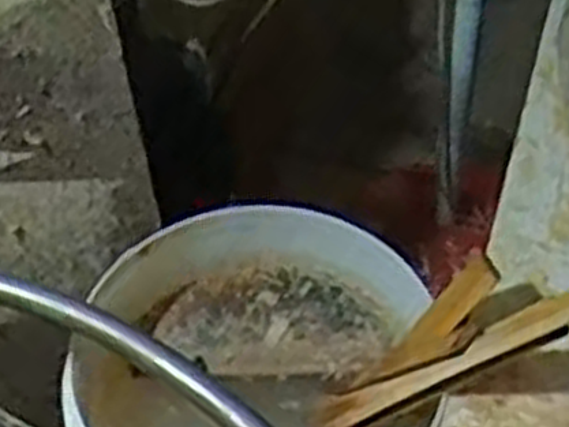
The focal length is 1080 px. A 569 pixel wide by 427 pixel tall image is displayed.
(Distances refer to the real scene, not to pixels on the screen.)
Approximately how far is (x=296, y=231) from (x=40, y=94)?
23.9cm

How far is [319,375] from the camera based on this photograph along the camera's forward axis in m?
0.89

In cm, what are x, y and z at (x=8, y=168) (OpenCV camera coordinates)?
(-23.3, -3.8, 93.4)

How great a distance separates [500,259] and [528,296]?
4.4cm

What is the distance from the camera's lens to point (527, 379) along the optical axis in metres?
0.81

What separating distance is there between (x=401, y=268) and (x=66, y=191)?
0.31m

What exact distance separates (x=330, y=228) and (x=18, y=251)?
29.6 centimetres

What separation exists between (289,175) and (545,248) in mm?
1070

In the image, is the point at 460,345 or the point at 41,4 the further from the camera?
the point at 41,4

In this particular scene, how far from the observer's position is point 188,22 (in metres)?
1.19

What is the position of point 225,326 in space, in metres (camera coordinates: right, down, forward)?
(-0.049, 0.095, 0.916)

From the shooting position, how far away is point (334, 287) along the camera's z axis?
0.93 m

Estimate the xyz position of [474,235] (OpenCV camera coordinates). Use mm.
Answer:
(286, 33, 1617)

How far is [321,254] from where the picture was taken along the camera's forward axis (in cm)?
91.7

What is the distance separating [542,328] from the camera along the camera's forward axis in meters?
0.71

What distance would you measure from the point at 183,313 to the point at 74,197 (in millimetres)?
156

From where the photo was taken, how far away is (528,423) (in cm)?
78.4

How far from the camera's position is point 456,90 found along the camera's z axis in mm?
1471

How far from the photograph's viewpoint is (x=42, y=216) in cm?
97.8
